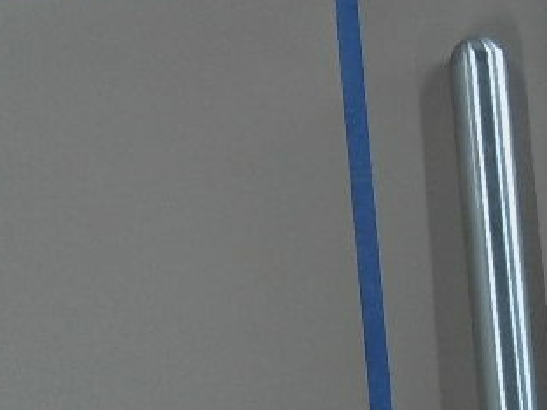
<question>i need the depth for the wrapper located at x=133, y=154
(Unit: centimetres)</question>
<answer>Wrapper not found</answer>
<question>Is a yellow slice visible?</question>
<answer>No</answer>
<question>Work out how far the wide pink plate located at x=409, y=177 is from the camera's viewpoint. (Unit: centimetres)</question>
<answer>Not found</answer>
